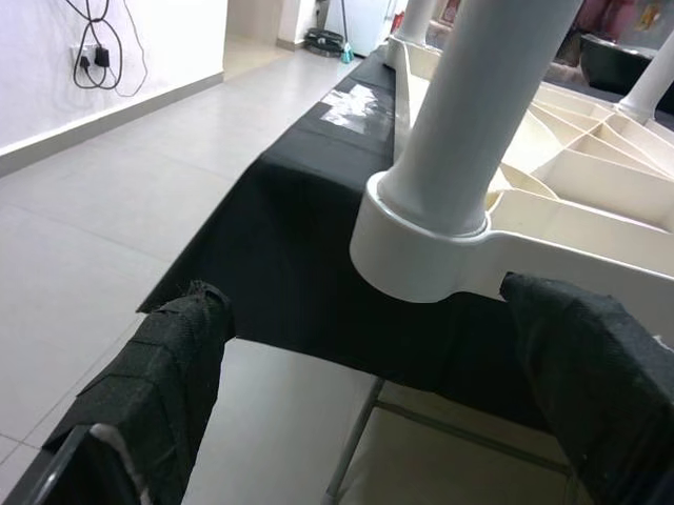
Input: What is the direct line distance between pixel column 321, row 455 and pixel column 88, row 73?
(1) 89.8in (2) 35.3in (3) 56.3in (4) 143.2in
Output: (3) 56.3in
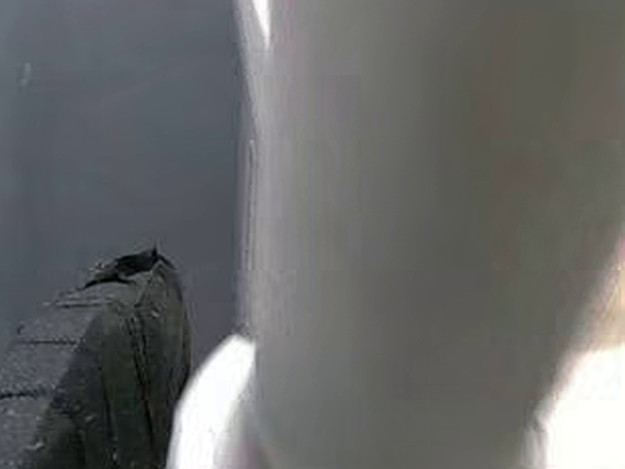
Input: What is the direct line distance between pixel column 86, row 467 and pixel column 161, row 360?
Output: 0.9in.
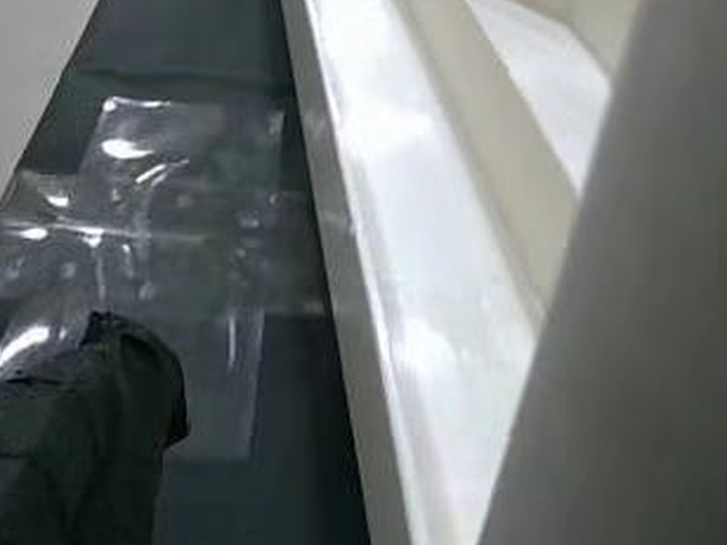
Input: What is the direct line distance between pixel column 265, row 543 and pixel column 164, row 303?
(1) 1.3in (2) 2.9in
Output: (2) 2.9in
